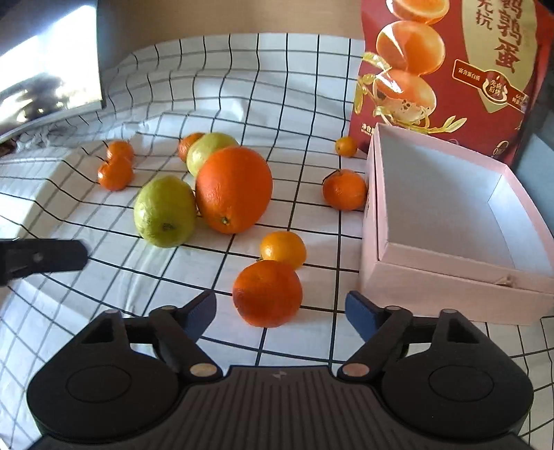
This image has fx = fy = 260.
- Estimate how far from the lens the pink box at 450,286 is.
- I'd say 14.6 centimetres.
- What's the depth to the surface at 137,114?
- 36.5 centimetres.
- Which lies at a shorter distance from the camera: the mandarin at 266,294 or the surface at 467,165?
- Looks like the mandarin at 266,294.
